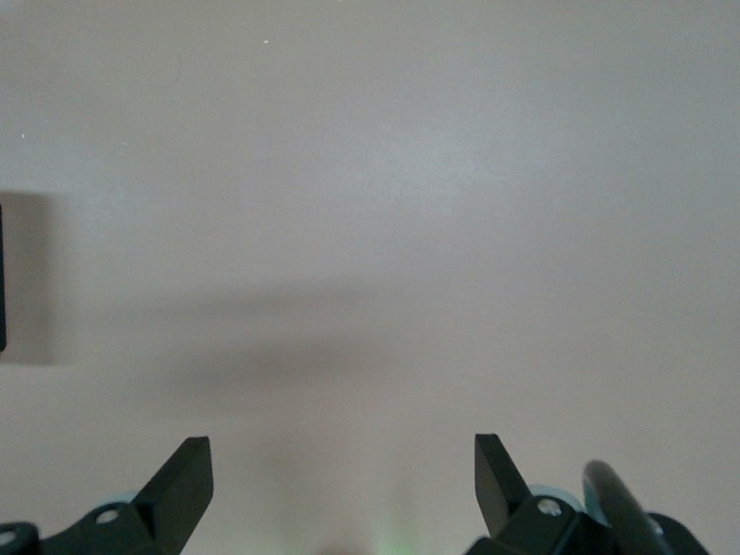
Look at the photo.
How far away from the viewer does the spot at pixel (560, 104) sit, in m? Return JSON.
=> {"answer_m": 0.613}
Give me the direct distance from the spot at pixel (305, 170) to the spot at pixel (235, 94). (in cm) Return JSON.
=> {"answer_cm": 14.1}
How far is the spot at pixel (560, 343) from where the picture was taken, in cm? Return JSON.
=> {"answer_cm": 66.0}
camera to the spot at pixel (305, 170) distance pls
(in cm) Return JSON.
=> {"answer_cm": 62.6}
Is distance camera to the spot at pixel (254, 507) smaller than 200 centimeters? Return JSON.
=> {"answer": true}
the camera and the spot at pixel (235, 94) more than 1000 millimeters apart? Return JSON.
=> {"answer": false}
